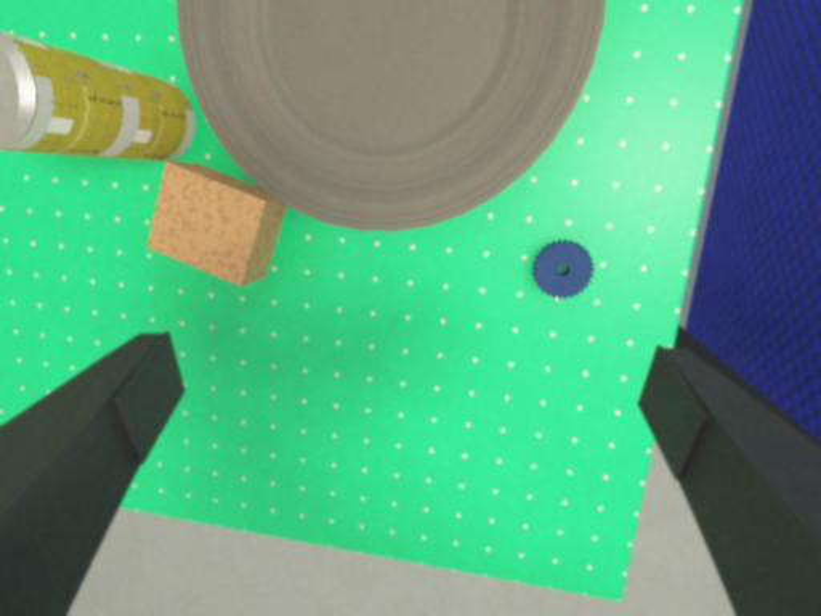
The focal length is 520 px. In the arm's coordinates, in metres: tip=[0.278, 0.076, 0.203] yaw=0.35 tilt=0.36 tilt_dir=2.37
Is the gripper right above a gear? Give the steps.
Gear: at (565, 279)
Spot straight below the gripper: (474, 245)
Gap right in the image ≈ 0.058 m
Gap up in the image ≈ -0.018 m
Image right, in the arm's axes = (cos(yaw), sin(yaw)) = (cos(0.35), sin(0.35)) = (0.939, 0.343)
Image up, in the arm's axes = (-sin(yaw), cos(yaw)) = (-0.343, 0.939)
Move = gap right · image right + gap up · image up = 0.058 · (0.939, 0.343) + (-0.018) · (-0.343, 0.939) = (0.061, 0.003) m
Goal = tip + move = (0.278, 0.076) + (0.061, 0.003) = (0.339, 0.079) m
Length of the move = √(0.061² + 0.003²) = 0.061 m
Lined up (within 0.02 m)? 0.061 ≥ 0.02, so no
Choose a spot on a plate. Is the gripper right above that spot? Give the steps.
Plate: at (387, 97)
Spot straight below the gripper: (474, 245)
Gap right in the image ≈ -0.058 m
Gap up in the image ≈ 0.091 m
Image right, in the arm's axes = (cos(yaw), sin(yaw)) = (cos(0.35), sin(0.35)) = (0.939, 0.343)
Image up, in the arm's axes = (-sin(yaw), cos(yaw)) = (-0.343, 0.939)
Move = gap right · image right + gap up · image up = -0.058 · (0.939, 0.343) + 0.091 · (-0.343, 0.939) = (-0.086, 0.066) m
Goal = tip + move = (0.278, 0.076) + (-0.086, 0.066) = (0.192, 0.142) m
Length of the move = √((-0.086)² + 0.066²) = 0.108 m
Lined up (within 0.02 m)? 0.108 ≥ 0.02, so no
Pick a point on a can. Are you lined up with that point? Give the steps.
Can: at (87, 106)
Spot straight below the gripper: (474, 245)
Gap right in the image ≈ -0.191 m
Gap up in the image ≈ 0.073 m
Image right, in the arm's axes = (cos(yaw), sin(yaw)) = (cos(0.35), sin(0.35)) = (0.939, 0.343)
Image up, in the arm's axes = (-sin(yaw), cos(yaw)) = (-0.343, 0.939)
Move = gap right · image right + gap up · image up = -0.191 · (0.939, 0.343) + 0.073 · (-0.343, 0.939) = (-0.204, 0.003) m
Goal = tip + move = (0.278, 0.076) + (-0.204, 0.003) = (0.074, 0.079) m
Length of the move = √((-0.204)² + 0.003²) = 0.204 m
Lined up (within 0.02 m)? 0.204 ≥ 0.02, so no
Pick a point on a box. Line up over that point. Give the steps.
Box: at (215, 223)
Spot straight below the gripper: (474, 245)
Gap right in the image ≈ -0.161 m
Gap up in the image ≈ 0.011 m
Image right, in the arm's axes = (cos(yaw), sin(yaw)) = (cos(0.35), sin(0.35)) = (0.939, 0.343)
Image up, in the arm's axes = (-sin(yaw), cos(yaw)) = (-0.343, 0.939)
Move = gap right · image right + gap up · image up = -0.161 · (0.939, 0.343) + 0.011 · (-0.343, 0.939) = (-0.155, -0.045) m
Goal = tip + move = (0.278, 0.076) + (-0.155, -0.045) = (0.123, 0.031) m
Length of the move = √((-0.155)² + (-0.045)²) = 0.161 m
Lined up before the move (within 0.02 m)? 0.161 ≥ 0.02, so no
